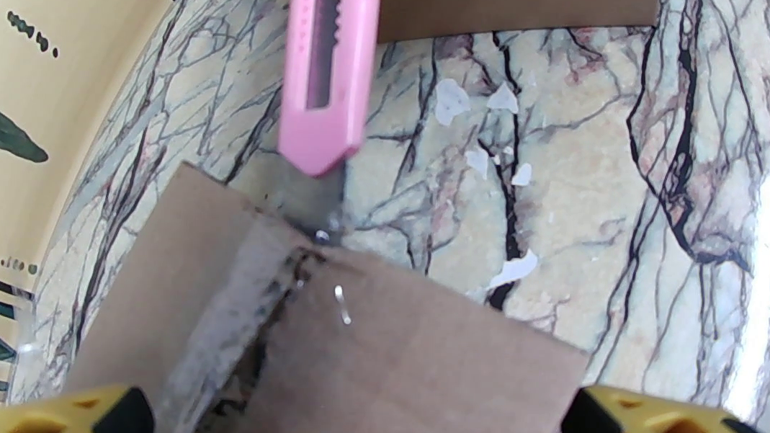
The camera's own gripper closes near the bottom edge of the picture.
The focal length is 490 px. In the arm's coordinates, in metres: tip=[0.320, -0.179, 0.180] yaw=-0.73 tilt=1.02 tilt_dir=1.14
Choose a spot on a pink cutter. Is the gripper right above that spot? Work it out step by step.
Pink cutter: at (328, 66)
Going straight down, the gripper lands at: (478, 401)
Error right in the image ≈ 0.000 m
Error up in the image ≈ 0.086 m
Image right, in the arm's axes = (cos(yaw), sin(yaw)) = (cos(-0.73), sin(-0.73)) = (0.745, -0.667)
Image up, in the arm's axes = (-sin(yaw), cos(yaw)) = (0.667, 0.745)
Move = error right * image right + error up * image up = 0.000 * (0.745, -0.667) + 0.086 * (0.667, 0.745) = (0.057, 0.064) m
Target = tip + move = (0.320, -0.179) + (0.057, 0.064) = (0.377, -0.115) m
Length of the move = sqrt(0.057^2 + 0.064^2) = 0.086 m
Lined up (within 0.02 m)? 0.086 >= 0.02, so no
